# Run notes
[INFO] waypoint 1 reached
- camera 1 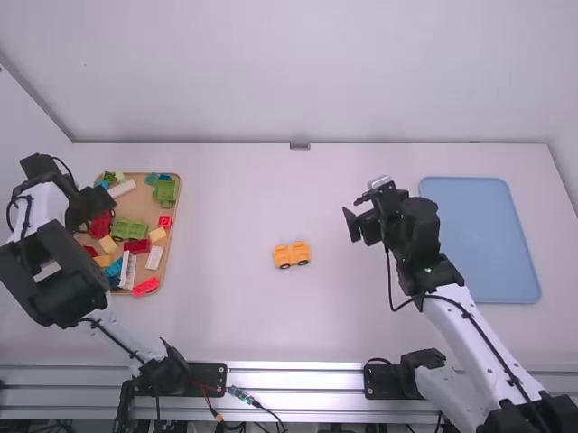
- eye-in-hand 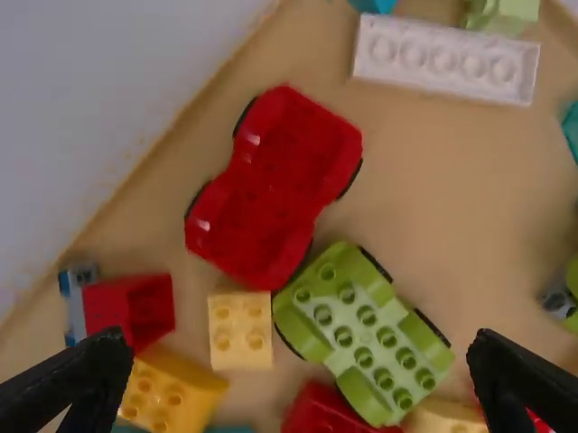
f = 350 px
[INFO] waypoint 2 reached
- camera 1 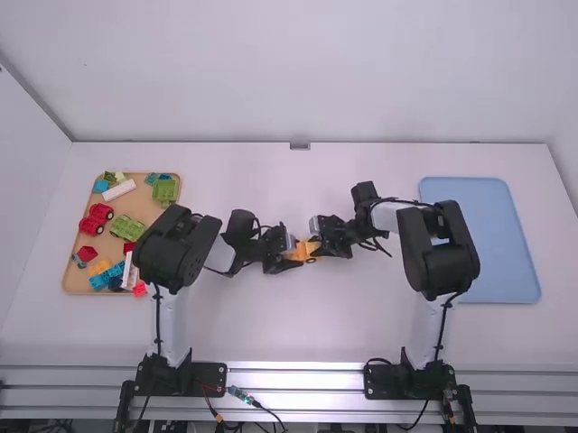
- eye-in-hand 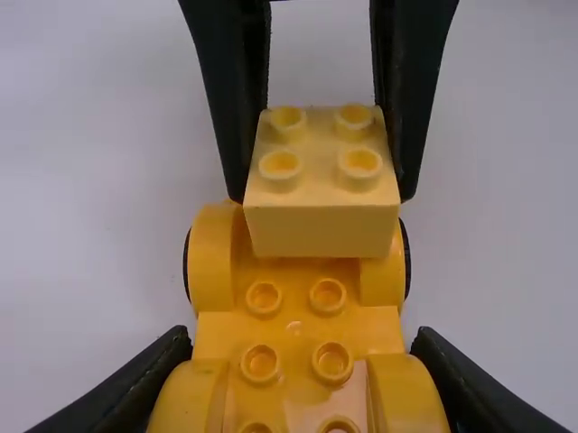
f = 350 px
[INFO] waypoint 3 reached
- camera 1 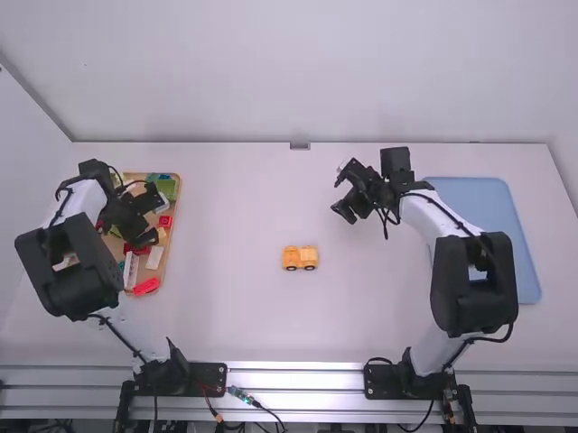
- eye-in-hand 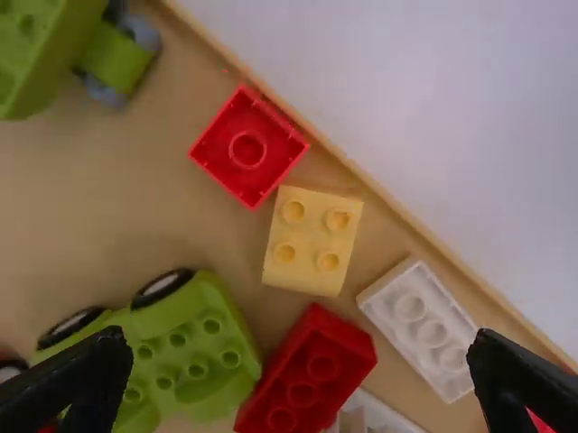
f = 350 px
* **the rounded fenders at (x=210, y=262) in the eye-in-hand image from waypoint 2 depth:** 90 millimetres
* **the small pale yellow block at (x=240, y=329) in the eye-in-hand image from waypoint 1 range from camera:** 185 millimetres
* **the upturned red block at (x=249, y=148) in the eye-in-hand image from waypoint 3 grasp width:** 31 millimetres
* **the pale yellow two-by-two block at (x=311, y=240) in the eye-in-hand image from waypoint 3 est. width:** 32 millimetres
